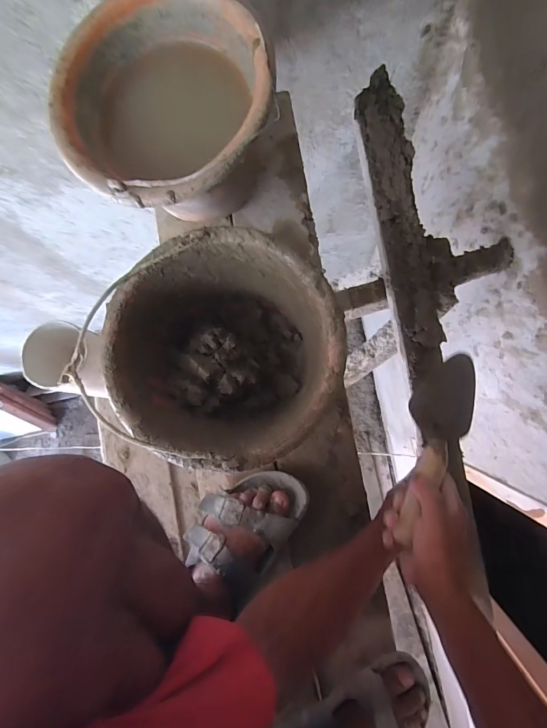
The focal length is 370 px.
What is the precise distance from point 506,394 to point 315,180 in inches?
27.05

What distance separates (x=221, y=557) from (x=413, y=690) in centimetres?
31.0

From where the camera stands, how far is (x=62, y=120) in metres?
0.440

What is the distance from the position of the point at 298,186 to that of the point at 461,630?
22.98 inches

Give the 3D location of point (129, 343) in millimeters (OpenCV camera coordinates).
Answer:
(-158, -22, 414)

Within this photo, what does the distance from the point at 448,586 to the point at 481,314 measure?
0.520m

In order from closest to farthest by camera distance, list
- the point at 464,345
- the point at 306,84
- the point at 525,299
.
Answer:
the point at 525,299
the point at 306,84
the point at 464,345

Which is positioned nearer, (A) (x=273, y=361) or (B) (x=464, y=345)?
(A) (x=273, y=361)

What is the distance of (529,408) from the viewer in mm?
594

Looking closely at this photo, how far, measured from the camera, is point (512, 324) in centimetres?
59.6

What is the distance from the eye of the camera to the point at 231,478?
0.520 metres

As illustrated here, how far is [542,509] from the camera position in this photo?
24.01 inches

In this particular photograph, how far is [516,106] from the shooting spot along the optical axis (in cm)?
48.9

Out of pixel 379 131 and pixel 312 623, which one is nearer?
pixel 312 623

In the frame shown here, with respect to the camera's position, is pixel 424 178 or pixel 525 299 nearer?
pixel 525 299

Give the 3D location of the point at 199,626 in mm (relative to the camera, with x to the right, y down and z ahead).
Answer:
(-49, 174, 241)

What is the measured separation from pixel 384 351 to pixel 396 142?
0.327 meters

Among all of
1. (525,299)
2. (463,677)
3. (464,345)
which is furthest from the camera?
(464,345)

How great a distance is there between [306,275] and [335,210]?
2.956 ft

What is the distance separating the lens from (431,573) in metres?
0.359

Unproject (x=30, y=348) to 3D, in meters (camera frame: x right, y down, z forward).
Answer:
(-0.269, -0.017, 0.421)

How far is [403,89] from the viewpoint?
72.6cm

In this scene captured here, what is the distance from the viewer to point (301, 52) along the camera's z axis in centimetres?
62.1
